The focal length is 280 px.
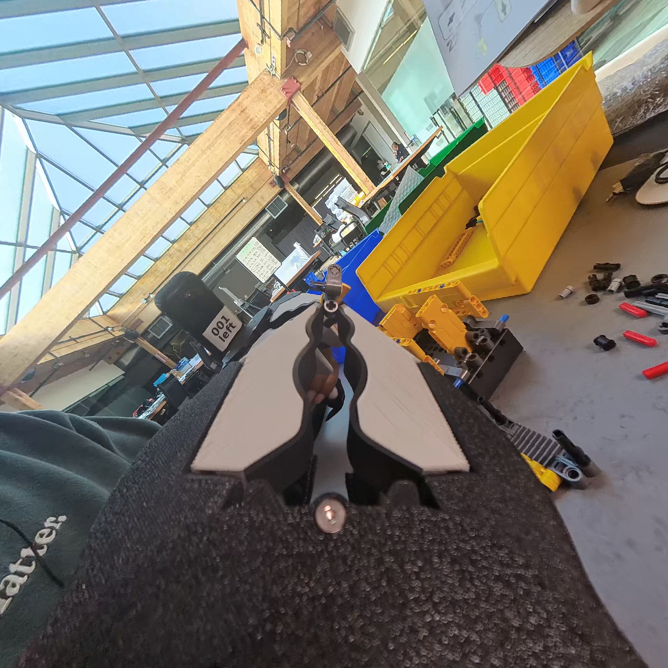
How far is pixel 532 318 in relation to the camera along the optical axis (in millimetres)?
240

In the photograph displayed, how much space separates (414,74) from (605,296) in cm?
611.2

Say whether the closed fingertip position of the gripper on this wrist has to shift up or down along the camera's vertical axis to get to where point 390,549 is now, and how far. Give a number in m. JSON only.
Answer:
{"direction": "down", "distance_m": 0.051}

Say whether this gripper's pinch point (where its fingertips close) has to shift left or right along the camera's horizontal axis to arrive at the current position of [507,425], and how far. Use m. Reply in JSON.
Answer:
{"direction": "right", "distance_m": 0.113}

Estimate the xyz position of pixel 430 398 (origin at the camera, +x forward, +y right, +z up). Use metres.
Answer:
(0.081, 0.028, -0.019)

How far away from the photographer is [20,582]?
15.8cm

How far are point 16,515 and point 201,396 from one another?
209mm

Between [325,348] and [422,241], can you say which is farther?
[422,241]

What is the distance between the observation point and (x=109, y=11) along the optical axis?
3387 mm

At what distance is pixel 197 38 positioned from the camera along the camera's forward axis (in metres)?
4.133

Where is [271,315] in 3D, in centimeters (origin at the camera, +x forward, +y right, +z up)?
(27.5, -6.2, 1.9)

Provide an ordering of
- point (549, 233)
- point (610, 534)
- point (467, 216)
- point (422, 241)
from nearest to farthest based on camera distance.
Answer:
point (610, 534)
point (549, 233)
point (422, 241)
point (467, 216)

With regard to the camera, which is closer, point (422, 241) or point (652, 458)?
point (652, 458)

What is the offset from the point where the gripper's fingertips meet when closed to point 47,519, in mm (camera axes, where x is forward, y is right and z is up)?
(31, -187, -136)

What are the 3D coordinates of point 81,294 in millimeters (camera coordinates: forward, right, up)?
(4410, -3972, 616)

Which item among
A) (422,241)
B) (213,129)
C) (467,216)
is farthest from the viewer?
(213,129)

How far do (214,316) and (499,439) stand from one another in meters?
0.268

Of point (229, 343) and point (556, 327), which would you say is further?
point (229, 343)

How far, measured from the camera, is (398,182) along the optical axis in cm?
330.5

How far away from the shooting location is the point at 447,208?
0.486 meters

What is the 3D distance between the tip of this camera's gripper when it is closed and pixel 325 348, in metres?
0.111

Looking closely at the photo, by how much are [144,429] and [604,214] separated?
1.850ft

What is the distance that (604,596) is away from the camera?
0.111 meters

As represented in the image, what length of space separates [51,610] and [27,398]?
20.693 feet

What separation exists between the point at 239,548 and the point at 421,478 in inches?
1.51

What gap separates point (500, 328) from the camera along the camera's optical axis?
0.699 feet

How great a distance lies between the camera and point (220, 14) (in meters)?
4.031
